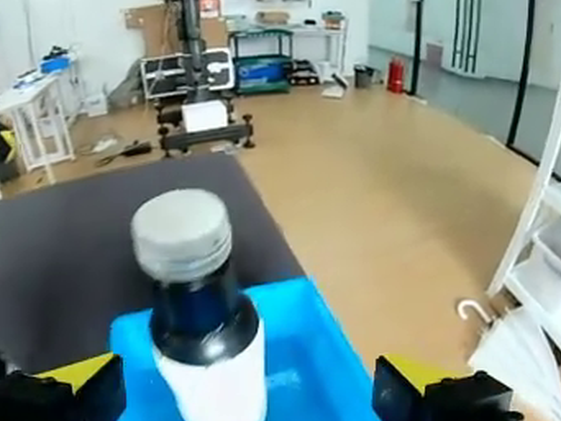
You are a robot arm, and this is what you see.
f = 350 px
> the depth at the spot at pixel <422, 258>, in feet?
I'd say 5.0 feet.
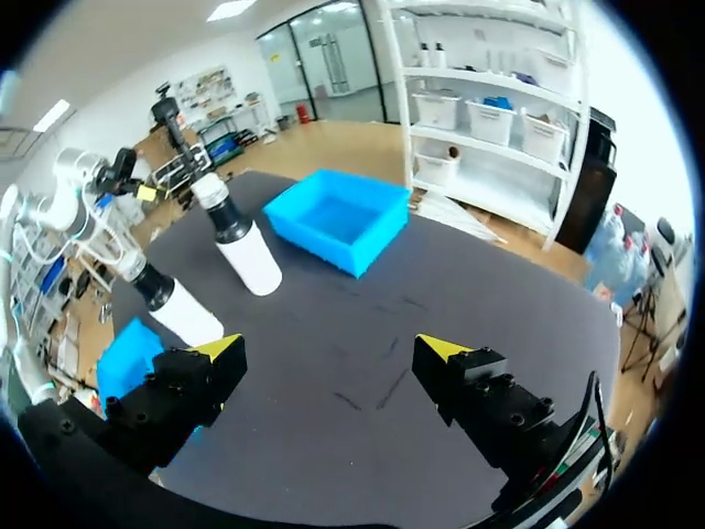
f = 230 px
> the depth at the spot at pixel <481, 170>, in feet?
I'd say 4.9 feet.
